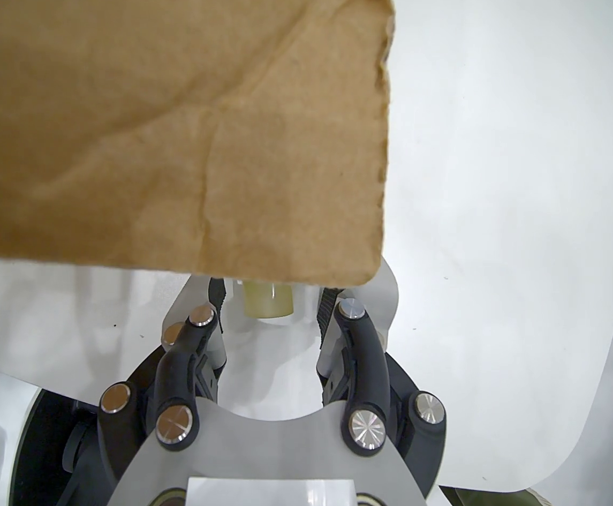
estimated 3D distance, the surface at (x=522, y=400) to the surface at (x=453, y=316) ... 3 in
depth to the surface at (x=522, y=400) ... 6 in
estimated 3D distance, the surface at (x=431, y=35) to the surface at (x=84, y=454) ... 30 in
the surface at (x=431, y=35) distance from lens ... 6 in
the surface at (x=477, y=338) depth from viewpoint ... 6 in
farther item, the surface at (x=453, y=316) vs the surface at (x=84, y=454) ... the surface at (x=84, y=454)
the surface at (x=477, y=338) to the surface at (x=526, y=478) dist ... 4 in
